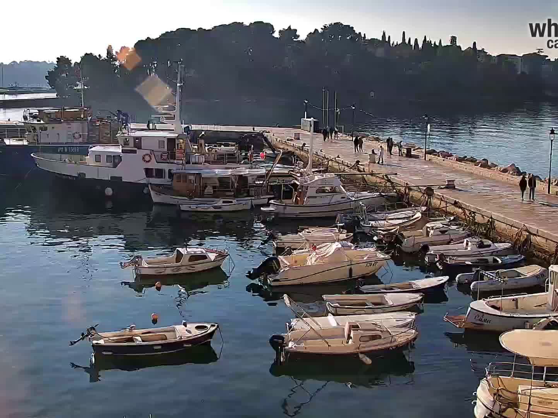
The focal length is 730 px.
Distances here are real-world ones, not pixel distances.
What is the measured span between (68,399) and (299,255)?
45.4ft

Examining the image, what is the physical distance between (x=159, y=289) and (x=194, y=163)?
1995 centimetres

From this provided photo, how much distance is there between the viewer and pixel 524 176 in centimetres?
4484

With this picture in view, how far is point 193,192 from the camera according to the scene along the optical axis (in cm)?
4694

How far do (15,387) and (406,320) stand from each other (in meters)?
12.4

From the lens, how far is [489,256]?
3231cm

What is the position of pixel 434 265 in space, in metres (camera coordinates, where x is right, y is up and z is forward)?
(7.03, -2.54, 33.10)

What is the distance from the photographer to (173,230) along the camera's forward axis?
4182cm

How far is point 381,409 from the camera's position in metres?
19.8

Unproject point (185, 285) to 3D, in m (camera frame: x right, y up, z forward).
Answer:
(-3.98, -3.23, 30.81)

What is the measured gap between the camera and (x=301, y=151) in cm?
6388

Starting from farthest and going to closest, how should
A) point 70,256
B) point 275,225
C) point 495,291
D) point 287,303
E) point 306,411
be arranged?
1. point 275,225
2. point 70,256
3. point 495,291
4. point 287,303
5. point 306,411

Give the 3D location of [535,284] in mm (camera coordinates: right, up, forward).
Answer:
(10117, -2976, 29086)

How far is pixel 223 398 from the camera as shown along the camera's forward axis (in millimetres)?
20279

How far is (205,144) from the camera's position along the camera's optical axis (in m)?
60.5

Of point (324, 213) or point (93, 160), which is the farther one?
point (93, 160)

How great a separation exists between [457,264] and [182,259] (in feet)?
39.2

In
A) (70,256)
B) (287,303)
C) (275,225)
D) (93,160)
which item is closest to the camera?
(287,303)

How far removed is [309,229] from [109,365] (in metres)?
16.8

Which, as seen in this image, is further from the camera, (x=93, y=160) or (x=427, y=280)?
(x=93, y=160)

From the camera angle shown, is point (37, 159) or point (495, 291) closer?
point (495, 291)

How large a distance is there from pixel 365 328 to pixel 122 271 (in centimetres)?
1379

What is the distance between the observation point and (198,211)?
45.6 metres
